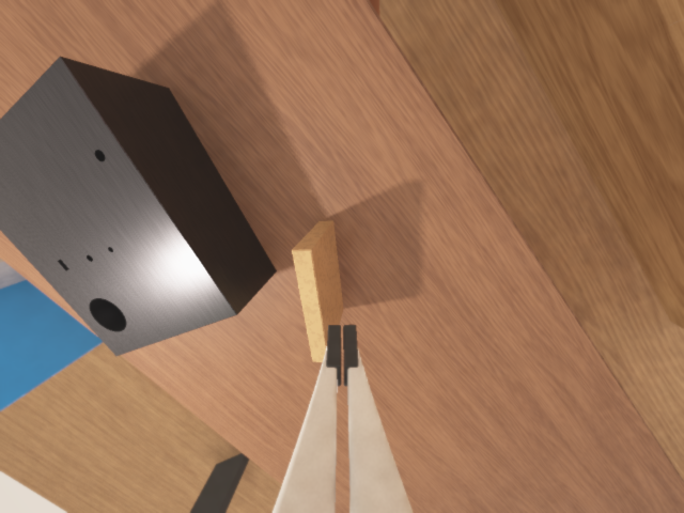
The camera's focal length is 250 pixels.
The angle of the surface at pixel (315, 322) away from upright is 89°.
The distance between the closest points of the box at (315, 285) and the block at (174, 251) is 5.3 cm.
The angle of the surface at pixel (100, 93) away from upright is 0°.
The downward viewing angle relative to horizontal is 65°.
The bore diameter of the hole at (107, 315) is 3.5 cm.
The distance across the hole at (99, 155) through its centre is 0.7 cm.
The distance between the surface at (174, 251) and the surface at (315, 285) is 10.4 cm.
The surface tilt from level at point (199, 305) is 0°.
